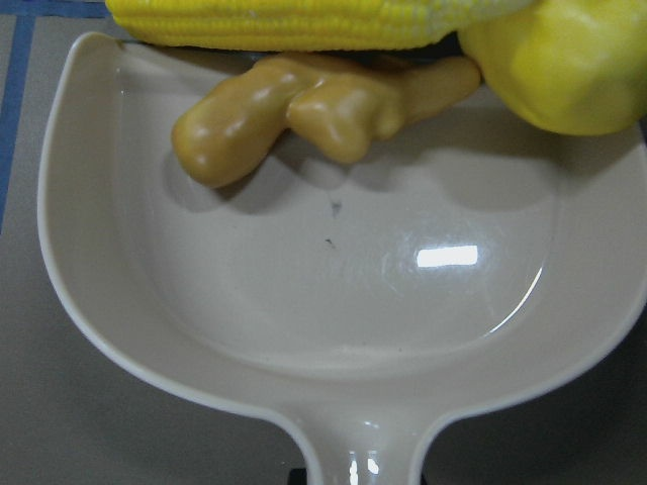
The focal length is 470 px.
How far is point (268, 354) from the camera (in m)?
0.21
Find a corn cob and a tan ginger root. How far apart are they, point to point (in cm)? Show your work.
Corn cob: pixel (214, 24), depth ≈ 19.0 cm
Tan ginger root: pixel (338, 103), depth ≈ 18.3 cm
Gap across the image ≈ 6.0 cm
Depth gap = 19.0 − 18.3 = 0.7 cm
Distance = √(gap across the image² + depth gap²) = √(6.0² + 0.7²) = 6.0 cm
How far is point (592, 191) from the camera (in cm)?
20.1
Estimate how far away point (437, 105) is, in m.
0.20
